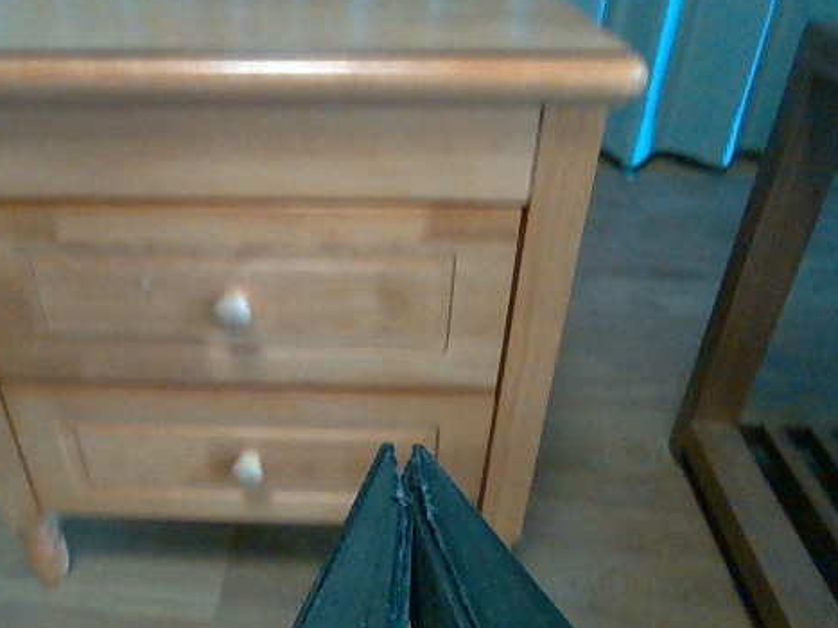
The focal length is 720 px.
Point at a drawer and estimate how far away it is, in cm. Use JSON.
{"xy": [151, 453], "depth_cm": 57.0}
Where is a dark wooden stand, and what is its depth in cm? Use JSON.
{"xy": [801, 501], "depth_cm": 71.5}
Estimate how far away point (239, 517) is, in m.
0.611
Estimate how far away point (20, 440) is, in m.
0.567
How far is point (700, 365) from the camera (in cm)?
77.0
